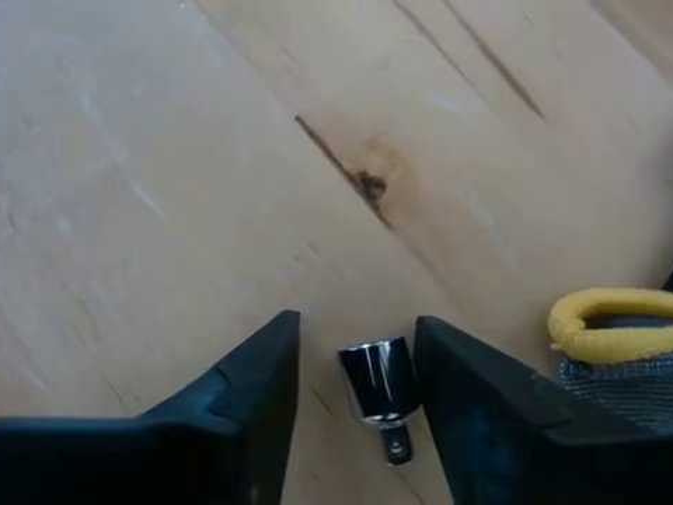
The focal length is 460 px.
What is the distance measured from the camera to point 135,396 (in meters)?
0.093

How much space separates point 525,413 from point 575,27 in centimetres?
10.0

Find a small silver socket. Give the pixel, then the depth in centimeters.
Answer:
(376,386), 9.4 centimeters

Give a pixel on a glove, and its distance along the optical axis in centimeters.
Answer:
(662, 337), 9.0 centimeters

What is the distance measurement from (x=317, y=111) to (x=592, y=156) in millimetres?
66

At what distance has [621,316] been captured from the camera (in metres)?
0.101

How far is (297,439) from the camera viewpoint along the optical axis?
0.307ft

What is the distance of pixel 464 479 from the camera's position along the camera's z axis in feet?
0.255

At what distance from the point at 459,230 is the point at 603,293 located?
3.3cm

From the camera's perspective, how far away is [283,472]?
0.289ft

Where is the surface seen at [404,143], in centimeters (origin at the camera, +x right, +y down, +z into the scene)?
(1.5, -2.5, 10.6)

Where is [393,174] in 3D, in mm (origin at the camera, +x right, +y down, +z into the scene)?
(13, -18, 104)

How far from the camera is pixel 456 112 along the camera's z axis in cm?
10.9

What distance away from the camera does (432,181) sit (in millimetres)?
105

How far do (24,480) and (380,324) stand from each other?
0.072 meters

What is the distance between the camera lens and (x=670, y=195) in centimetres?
11.1
